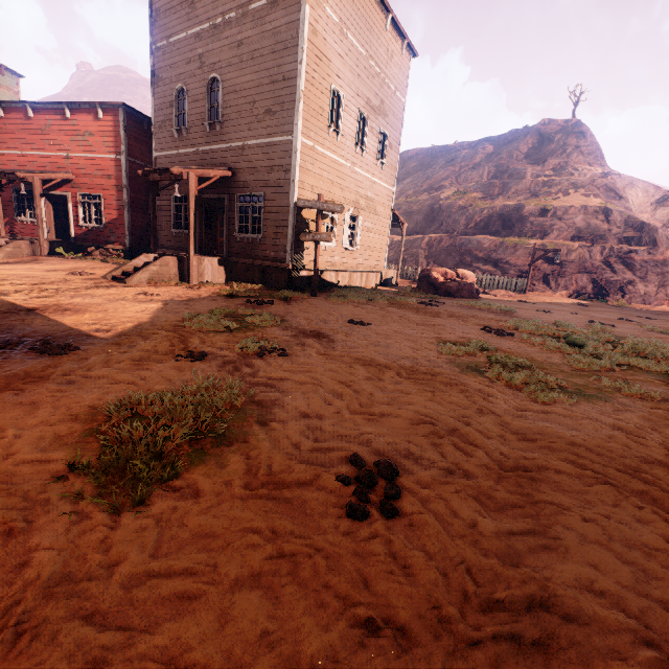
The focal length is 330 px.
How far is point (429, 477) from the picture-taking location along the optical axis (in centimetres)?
248

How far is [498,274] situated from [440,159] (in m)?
36.4

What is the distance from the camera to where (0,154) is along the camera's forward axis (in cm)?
1664

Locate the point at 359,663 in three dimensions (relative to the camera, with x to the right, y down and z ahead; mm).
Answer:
(96, 1290, 1312)

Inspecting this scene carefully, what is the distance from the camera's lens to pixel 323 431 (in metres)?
3.04

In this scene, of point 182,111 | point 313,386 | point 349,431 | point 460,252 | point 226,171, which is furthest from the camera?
point 460,252

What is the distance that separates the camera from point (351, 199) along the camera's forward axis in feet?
46.0

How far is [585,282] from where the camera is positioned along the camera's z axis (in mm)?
21094

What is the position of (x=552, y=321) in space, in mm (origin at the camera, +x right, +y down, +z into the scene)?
(7289, -437, 11188)

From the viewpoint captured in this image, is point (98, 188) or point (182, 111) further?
point (98, 188)

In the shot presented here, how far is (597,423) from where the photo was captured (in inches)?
146

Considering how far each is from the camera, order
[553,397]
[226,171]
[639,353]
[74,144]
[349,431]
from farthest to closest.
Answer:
[74,144] → [226,171] → [639,353] → [553,397] → [349,431]

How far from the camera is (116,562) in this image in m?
1.63

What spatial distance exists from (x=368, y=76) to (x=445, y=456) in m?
15.4

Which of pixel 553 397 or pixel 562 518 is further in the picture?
pixel 553 397

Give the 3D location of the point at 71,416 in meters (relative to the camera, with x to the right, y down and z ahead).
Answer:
(-2.23, 0.70, 2.84)

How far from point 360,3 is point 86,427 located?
1587 cm

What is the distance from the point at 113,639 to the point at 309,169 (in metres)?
12.2

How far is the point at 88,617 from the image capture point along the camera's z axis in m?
1.39

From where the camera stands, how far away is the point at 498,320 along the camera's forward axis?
1028 centimetres

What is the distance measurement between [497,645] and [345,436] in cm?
172

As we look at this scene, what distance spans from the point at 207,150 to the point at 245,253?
14.2 feet

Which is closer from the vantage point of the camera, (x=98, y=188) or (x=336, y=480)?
(x=336, y=480)
